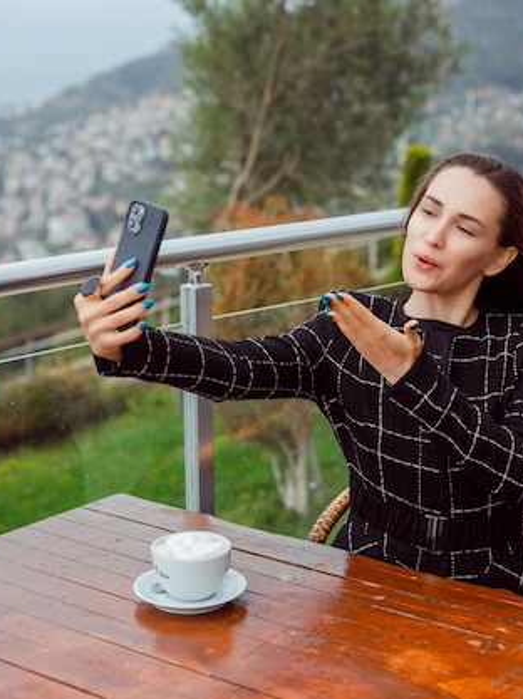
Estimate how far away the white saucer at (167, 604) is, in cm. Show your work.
Edge pixels: (132, 590), (246, 588)
Actual span: about 14.5 cm
Apparent span = sqrt((246 - 132)^2 + (590 - 588)^2) = 114 px
Focal length: about 1220 px
Depth = focal length * actual span / apparent span = 1220 * 14.5 / 114 = 155.2 cm
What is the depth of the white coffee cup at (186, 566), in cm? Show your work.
Edge pixels: (151, 560), (230, 560)
Actual span: about 10.0 cm
Apparent span = 230 - 151 = 79 px
Depth = focal length * actual span / apparent span = 1220 * 10.0 / 79 = 154.4 cm
